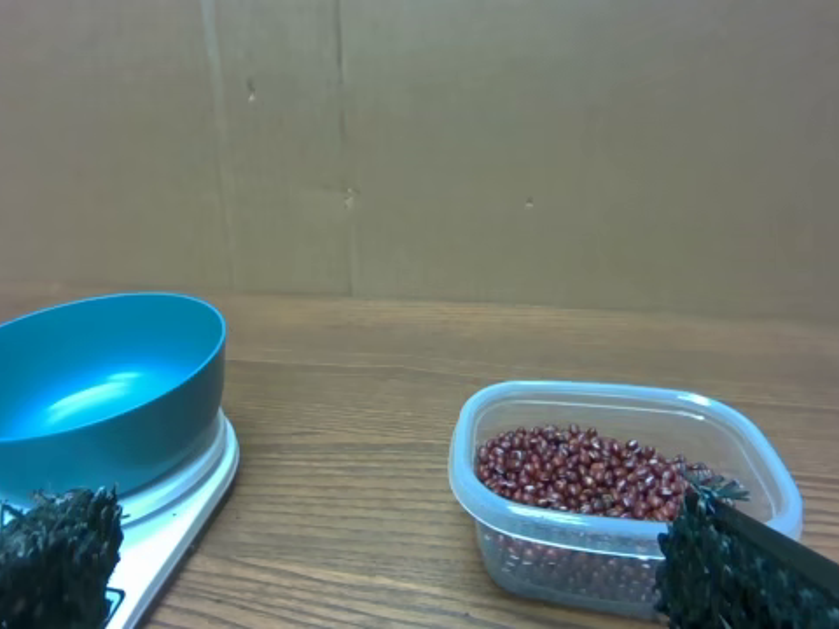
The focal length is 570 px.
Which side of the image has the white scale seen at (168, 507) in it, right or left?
left

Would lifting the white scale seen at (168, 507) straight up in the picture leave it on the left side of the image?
yes

